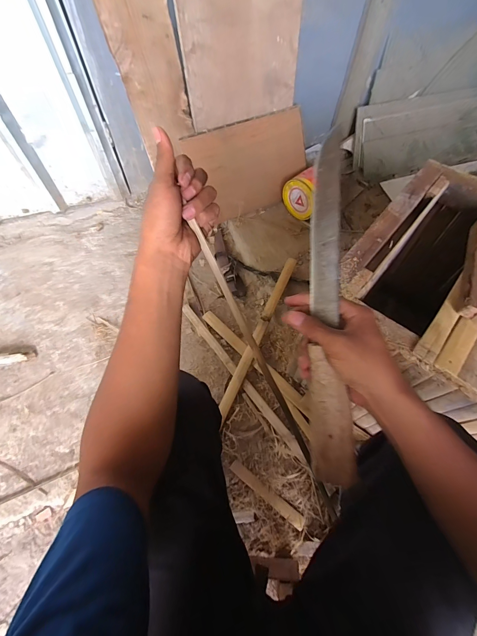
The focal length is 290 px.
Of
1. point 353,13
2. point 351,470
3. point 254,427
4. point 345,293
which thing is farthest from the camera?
point 353,13

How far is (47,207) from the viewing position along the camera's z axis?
45.53 inches

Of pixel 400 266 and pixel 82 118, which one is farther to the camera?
pixel 82 118

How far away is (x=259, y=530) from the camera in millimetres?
697

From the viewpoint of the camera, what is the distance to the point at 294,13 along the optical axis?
0.851 meters

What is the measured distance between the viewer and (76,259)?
1097mm

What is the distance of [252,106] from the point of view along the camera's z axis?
1.015 m

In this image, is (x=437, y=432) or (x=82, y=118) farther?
(x=82, y=118)

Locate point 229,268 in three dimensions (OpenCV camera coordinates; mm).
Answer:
(-31, -173, 1020)

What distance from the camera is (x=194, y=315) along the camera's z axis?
3.160ft

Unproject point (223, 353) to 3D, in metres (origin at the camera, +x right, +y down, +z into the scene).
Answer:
(-0.046, 0.110, 0.901)

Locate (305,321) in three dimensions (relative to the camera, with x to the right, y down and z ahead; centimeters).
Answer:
(7.4, 0.4, 32.3)

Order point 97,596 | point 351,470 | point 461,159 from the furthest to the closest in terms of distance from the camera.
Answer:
point 461,159 > point 351,470 > point 97,596

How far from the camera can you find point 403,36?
3.336 feet

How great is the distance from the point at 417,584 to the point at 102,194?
1.400 meters

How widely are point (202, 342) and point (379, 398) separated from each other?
2.270 ft

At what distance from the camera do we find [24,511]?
72.2 centimetres

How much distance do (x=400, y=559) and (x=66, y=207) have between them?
1.421 meters

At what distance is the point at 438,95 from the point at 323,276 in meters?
1.360

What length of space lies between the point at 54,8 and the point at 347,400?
1129mm

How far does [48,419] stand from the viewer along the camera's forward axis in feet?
2.728

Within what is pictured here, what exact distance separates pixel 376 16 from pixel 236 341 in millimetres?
1121

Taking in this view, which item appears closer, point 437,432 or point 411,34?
point 437,432
